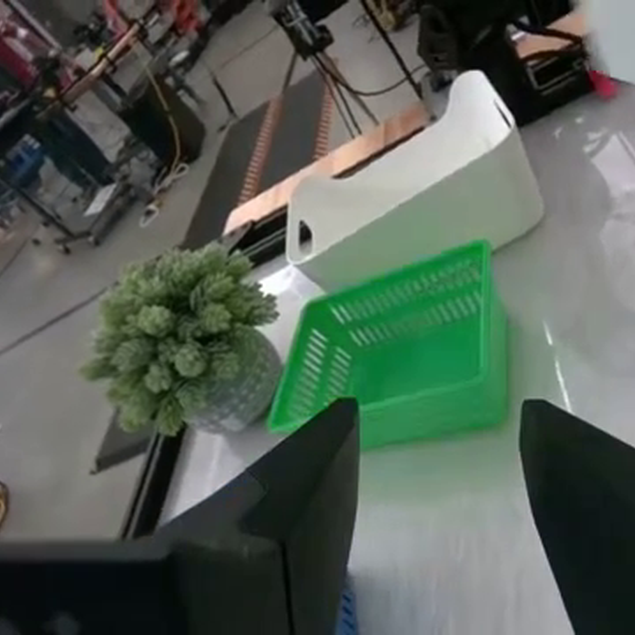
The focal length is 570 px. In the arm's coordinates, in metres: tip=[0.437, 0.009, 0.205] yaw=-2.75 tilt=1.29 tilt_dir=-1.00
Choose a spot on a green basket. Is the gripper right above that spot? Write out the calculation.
Green basket: pixel (411, 353)
Going straight down, the gripper lands: below the picture
Offset right in the picture ≈ -0.097 m
Offset up in the picture ≈ 0.239 m
Picture right, in the arm's axes = (cos(yaw), sin(yaw)) = (cos(-2.75), sin(-2.75)) = (-0.924, -0.382)
Picture up, in the arm's axes = (-sin(yaw), cos(yaw)) = (0.382, -0.924)
Move = offset right · picture right + offset up · picture up = -0.097 · (-0.924, -0.382) + 0.239 · (0.382, -0.924) = (0.181, -0.184) m
Goal = tip + move = (0.437, 0.009) + (0.181, -0.184) = (0.618, -0.175) m
Length of the move = √(0.181² + (-0.184)²) = 0.258 m
Lined up (within 0.02 m)? 0.258 ≥ 0.02, so no
